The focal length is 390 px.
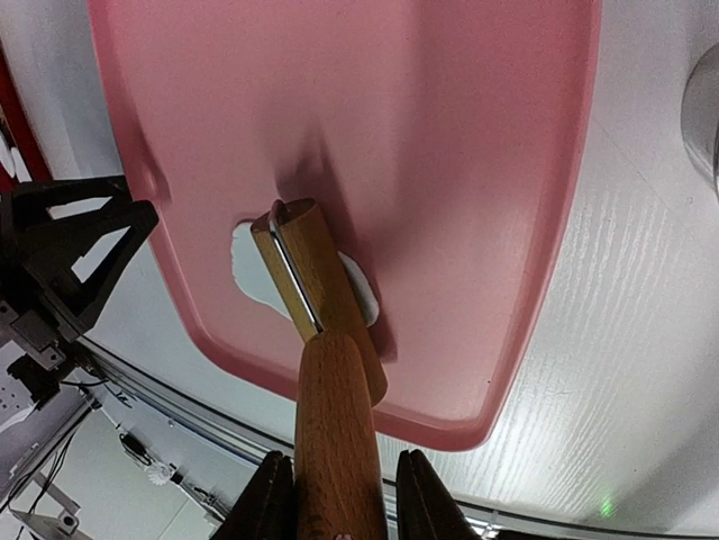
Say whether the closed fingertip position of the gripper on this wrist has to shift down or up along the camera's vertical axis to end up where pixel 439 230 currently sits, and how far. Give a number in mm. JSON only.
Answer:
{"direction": "up", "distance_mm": 67}

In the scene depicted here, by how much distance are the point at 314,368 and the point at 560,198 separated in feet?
0.34

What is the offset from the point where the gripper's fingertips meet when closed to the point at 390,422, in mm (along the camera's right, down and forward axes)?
(23, 49, 148)

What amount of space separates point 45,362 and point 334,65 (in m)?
0.21

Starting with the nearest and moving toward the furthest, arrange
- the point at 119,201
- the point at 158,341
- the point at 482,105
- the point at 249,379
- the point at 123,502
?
the point at 482,105 < the point at 119,201 < the point at 249,379 < the point at 158,341 < the point at 123,502

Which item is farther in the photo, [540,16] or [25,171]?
[25,171]

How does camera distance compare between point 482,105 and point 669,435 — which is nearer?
point 482,105

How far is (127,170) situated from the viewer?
0.645 feet

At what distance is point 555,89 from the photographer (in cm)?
10.0

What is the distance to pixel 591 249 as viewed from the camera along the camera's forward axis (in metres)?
0.12

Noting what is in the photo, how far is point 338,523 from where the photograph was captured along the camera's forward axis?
74 mm

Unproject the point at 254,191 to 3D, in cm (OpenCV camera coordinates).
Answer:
(-4.6, -3.7, 17.8)

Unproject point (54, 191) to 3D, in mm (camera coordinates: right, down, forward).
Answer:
(-173, -46, 177)

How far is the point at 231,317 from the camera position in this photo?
254 millimetres

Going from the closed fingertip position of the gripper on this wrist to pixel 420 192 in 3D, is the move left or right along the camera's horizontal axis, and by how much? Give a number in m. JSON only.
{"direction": "right", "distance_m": 0.024}

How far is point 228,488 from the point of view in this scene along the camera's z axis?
618 mm

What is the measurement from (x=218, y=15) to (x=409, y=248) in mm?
128

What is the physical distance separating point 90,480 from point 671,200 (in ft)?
6.46

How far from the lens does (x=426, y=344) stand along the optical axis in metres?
0.19

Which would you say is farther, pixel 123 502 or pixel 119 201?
pixel 123 502

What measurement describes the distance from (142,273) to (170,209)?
9.9 cm

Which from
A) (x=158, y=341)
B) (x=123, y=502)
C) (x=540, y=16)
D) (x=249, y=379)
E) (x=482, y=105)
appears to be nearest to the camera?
(x=540, y=16)

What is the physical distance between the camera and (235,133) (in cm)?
16.2

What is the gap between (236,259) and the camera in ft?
0.69

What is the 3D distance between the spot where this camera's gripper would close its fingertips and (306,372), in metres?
0.05

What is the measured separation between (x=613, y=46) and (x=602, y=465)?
0.23 m

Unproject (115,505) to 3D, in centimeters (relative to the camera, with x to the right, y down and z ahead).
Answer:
(-107.0, 106.3, 130.5)
